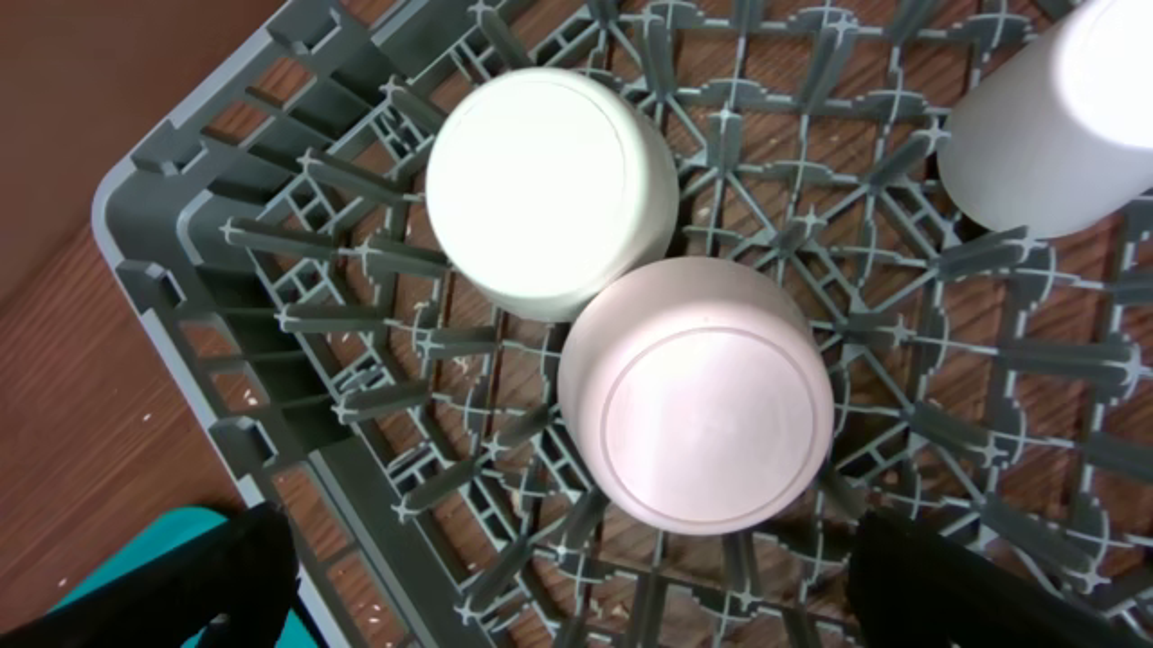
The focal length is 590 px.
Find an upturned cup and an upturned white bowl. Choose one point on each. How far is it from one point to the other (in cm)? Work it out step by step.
Upturned cup: at (548, 189), depth: about 23.9 cm
Upturned white bowl: at (696, 396), depth: about 21.8 cm
Gap across the image: about 9.9 cm
Depth gap = 23.9 - 21.8 = 2.1 cm
Straight-line distance = sqrt(gap across the image^2 + depth gap^2) = sqrt(9.9^2 + 2.1^2) = 10.1 cm
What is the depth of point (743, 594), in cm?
22.8
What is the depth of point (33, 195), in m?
0.390
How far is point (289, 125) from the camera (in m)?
0.318
